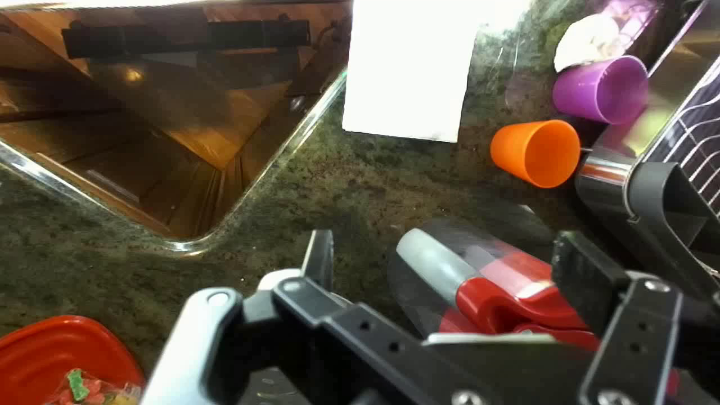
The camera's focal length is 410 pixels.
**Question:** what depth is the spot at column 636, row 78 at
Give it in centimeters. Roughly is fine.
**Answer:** 49

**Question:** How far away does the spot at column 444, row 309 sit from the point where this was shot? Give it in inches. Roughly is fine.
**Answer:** 14

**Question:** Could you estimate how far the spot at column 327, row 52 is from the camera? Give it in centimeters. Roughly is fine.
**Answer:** 92

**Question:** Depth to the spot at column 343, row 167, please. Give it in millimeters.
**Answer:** 491

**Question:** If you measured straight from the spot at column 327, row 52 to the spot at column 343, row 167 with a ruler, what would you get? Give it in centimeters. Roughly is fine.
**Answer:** 52

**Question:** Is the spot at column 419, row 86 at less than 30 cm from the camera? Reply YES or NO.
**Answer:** NO

